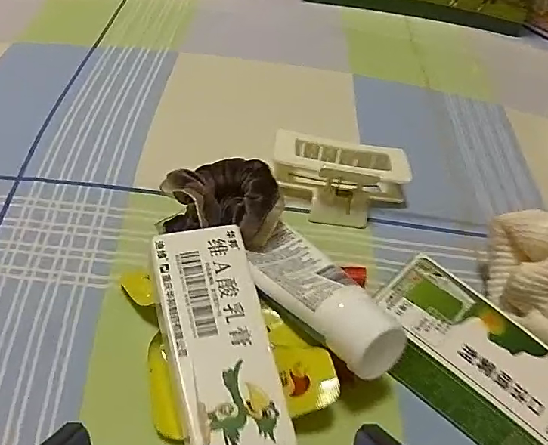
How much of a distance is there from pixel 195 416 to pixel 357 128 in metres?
0.273

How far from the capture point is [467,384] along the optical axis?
232mm

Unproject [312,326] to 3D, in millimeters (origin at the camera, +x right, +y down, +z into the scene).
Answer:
(16, 44, 235)

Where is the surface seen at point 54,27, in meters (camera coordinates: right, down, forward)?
(-0.189, -0.179, 0.456)

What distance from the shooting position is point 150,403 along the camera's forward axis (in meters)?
0.231

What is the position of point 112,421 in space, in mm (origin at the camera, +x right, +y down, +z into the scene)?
(-69, 84, 223)

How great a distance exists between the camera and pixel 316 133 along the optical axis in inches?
15.63

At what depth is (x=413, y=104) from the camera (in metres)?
0.450

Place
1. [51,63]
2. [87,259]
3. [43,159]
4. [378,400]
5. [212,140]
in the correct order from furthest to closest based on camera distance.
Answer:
1. [51,63]
2. [212,140]
3. [43,159]
4. [87,259]
5. [378,400]

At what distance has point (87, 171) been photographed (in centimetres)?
33.3

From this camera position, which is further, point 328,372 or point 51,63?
point 51,63

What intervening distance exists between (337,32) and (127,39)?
7.77 inches

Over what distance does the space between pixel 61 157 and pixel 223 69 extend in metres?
0.158

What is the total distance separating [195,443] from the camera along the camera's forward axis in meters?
0.190

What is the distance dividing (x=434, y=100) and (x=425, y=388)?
28.7 centimetres

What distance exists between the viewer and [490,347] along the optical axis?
24.8cm

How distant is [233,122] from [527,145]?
24.9 cm

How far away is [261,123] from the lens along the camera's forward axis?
0.393m

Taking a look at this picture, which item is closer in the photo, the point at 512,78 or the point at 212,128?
the point at 212,128

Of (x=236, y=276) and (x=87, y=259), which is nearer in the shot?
(x=236, y=276)

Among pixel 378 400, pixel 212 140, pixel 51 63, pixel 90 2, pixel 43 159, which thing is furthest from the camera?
pixel 90 2

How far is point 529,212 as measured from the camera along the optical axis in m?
0.288

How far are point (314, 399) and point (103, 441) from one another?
9.0 cm
